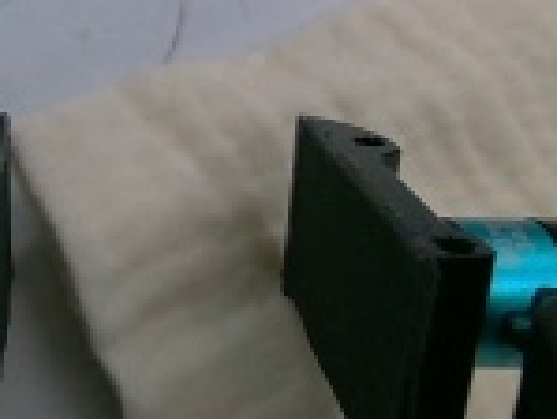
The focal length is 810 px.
[request] What is the depth value of the spot at pixel (166,334)? Give it in millimetres. Just the number.
[reply] 99
[request] Please give distance of the spot at pixel (170,91) from the spot at pixel (413,5). Give it in millimetres. Just the number.
[reply] 52
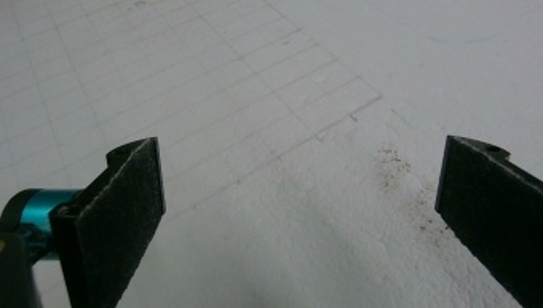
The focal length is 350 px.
[request] What is the depth value of the spot at pixel (390,189)? Give it in millimetres. Just the number.
[reply] 164
[request] Please give distance of the spot at pixel (66,251) from the spot at pixel (130,262). Give it in millimetres. Just the number.
[reply] 20
